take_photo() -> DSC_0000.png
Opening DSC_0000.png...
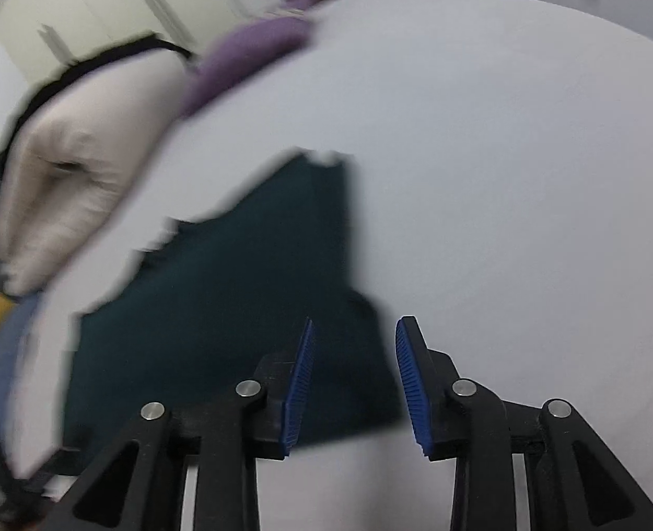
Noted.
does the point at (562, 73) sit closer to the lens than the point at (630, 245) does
No.
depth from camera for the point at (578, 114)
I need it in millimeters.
164
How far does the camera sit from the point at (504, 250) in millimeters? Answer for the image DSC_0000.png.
158
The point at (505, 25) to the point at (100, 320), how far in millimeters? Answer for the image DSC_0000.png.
654
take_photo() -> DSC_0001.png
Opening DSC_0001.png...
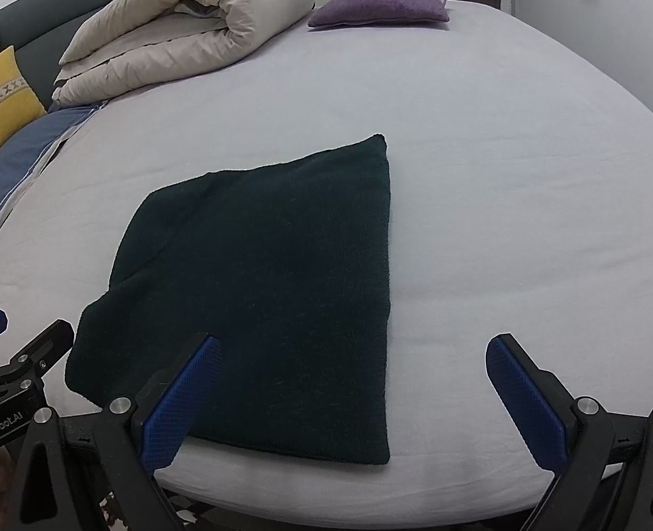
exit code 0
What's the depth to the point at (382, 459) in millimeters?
152
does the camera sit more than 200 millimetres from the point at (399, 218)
Yes.
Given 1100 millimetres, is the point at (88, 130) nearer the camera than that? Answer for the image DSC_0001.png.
Yes.
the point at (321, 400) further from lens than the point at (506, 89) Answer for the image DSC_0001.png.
No.
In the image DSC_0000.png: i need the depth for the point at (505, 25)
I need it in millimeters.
264
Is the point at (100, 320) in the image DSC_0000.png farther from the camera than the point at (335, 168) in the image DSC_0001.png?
Yes.
